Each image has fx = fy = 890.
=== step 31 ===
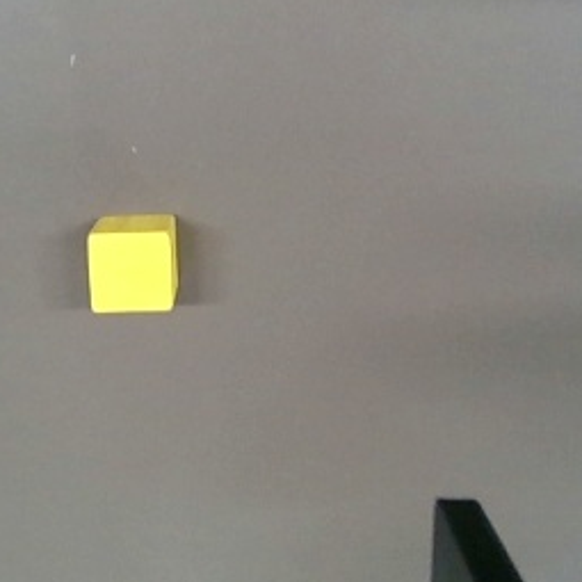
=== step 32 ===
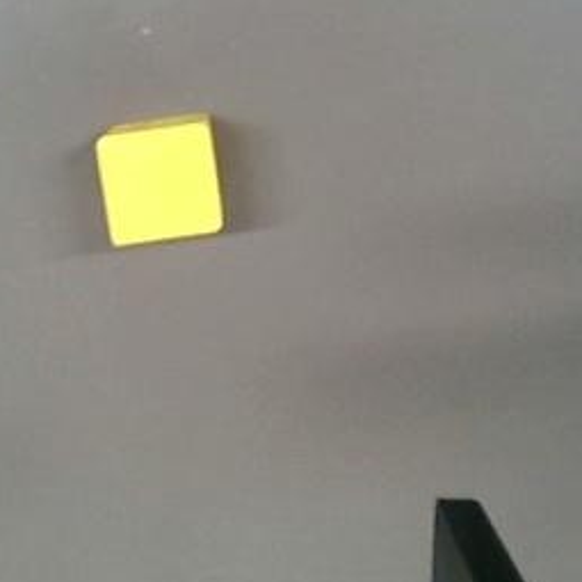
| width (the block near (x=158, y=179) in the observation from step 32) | 5.4 cm. |
